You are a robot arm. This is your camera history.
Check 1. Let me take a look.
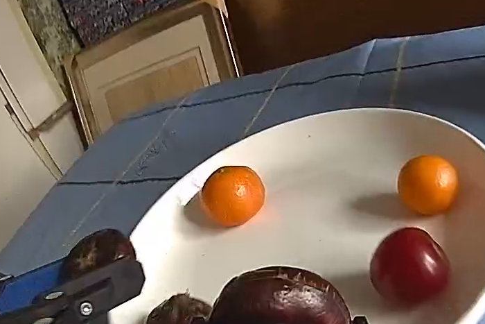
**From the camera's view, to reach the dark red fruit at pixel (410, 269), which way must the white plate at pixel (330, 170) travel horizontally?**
right

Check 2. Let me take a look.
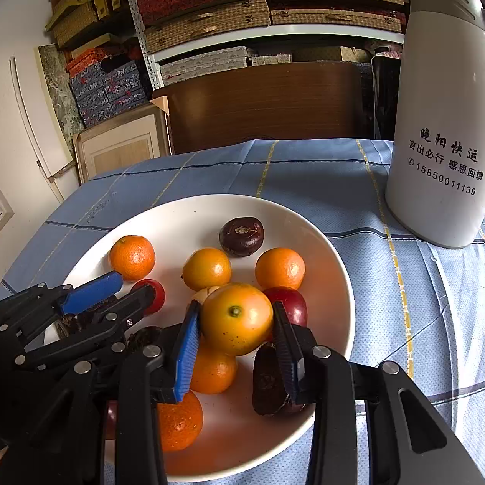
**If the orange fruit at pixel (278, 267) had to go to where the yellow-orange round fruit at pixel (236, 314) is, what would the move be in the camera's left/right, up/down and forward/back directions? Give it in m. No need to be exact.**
left 0.03, down 0.01 and back 0.06

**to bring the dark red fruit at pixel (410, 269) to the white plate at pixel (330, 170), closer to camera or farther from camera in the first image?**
farther

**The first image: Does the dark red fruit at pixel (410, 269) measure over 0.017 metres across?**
yep

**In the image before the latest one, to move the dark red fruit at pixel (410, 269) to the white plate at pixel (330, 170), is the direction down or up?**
up

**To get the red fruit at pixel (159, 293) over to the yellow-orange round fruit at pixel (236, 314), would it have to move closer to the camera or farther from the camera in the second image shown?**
closer

